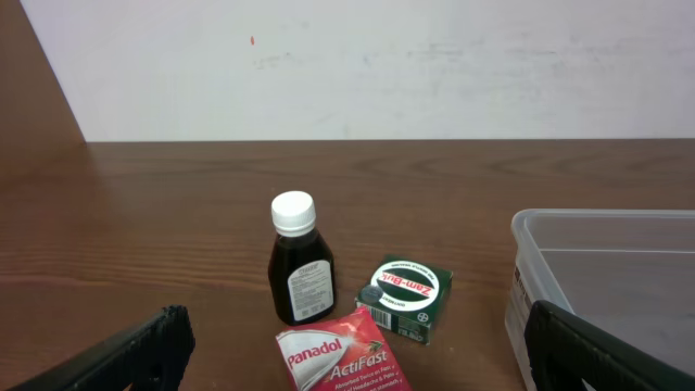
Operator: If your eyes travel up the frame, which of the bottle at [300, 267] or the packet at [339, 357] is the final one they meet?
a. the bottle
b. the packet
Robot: a.
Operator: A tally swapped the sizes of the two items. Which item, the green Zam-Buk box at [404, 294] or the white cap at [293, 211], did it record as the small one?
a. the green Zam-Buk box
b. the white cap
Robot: a.
